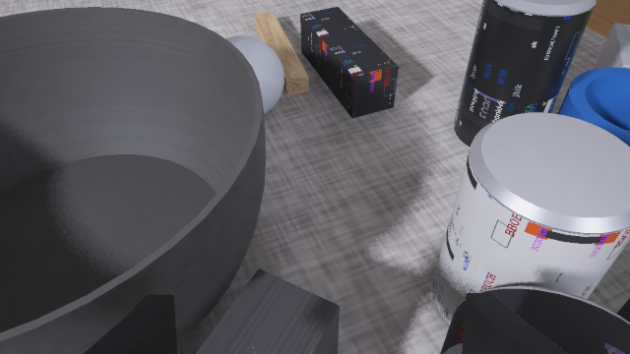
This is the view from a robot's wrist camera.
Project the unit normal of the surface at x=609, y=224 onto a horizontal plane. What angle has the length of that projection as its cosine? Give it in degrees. 45°
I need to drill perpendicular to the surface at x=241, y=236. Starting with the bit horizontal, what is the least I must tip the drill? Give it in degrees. 7°
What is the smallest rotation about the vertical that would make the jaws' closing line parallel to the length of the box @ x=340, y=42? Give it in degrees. 69°
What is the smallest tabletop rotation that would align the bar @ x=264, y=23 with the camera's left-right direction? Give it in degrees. 73°
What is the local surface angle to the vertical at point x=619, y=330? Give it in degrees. 72°
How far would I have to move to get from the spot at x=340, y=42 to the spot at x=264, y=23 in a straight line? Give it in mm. 119 mm
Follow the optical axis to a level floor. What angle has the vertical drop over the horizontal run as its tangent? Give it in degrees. 44°
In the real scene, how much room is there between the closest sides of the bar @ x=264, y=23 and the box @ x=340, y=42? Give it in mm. 13 mm
